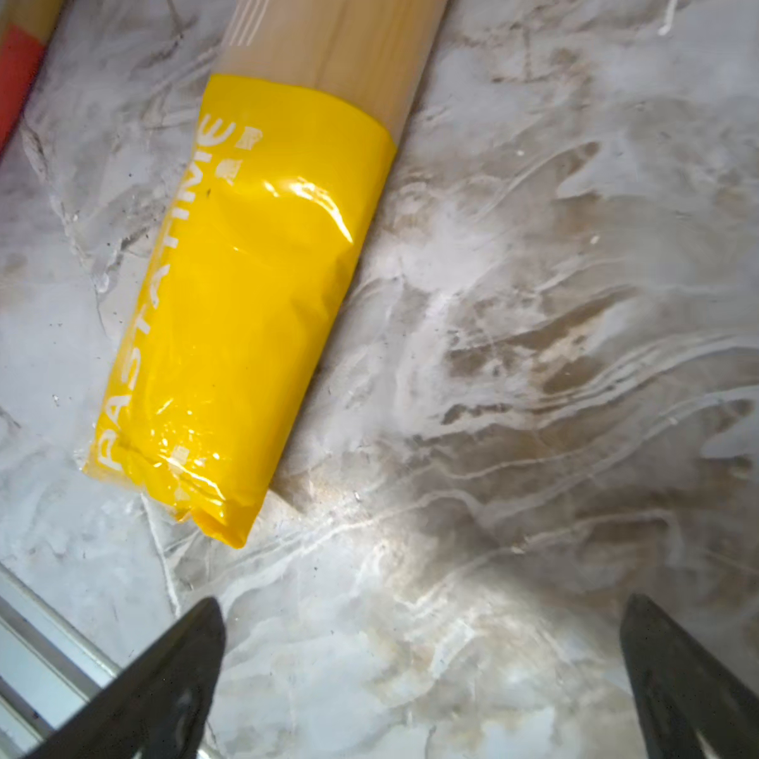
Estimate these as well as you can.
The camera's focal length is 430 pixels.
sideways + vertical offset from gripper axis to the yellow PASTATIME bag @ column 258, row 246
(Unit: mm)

Left: 55 millimeters, up: 58 millimeters.

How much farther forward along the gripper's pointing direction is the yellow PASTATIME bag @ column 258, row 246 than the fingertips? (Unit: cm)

8.9 centimeters.

